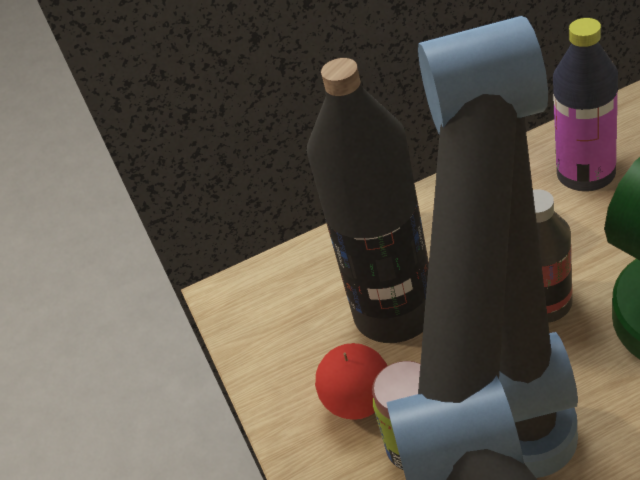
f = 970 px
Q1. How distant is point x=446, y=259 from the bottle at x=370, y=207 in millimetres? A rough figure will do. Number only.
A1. 249

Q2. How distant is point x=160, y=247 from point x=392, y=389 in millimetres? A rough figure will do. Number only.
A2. 557

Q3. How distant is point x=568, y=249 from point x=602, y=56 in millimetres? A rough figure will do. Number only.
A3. 210

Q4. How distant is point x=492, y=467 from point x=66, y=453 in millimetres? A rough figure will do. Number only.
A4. 1678

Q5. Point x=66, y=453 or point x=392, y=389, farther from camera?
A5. point x=66, y=453

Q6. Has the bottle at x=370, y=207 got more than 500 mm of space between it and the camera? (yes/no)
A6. yes

